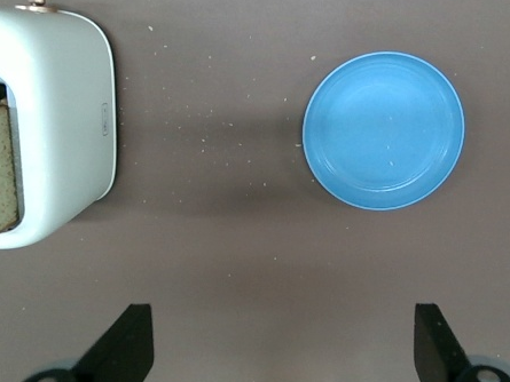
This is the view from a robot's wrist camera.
Input: If the image were rotated a full 360 degrees, which side would the blue plate at <384, 120> be on, right or left?
Output: right
Input: If the robot kept only the left half of the image, would the toaster still be visible?
Output: yes
Input: Suppose someone pokes the toaster so it slides right in the picture; does it go toward the centre or away from the centre of the frame?
Output: toward the centre
Input: Would the blue plate at <384, 120> mostly fit inside a crop of the image's right half?
Output: yes
